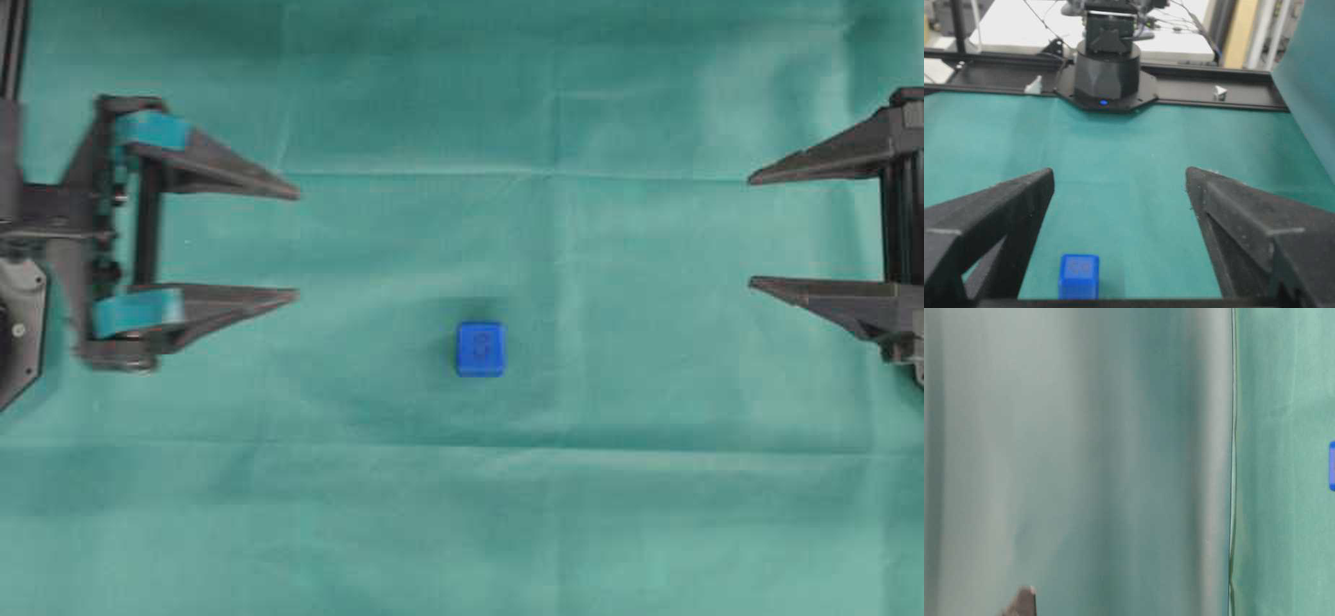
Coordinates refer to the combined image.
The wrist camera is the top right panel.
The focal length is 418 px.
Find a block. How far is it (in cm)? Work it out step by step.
Pixel: (1079, 276)
Edge pixels: (1059, 276), (1098, 276)
Size in pixels = 1098 - 1059 = 39 px
Physical size ≈ 3.7 cm
Distance from the camera = focal length · physical size / size in pixels = 418 · 3.7 / 39 = 39.7 cm
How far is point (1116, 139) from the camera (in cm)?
67.8
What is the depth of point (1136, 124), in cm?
72.0
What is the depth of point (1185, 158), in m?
0.657
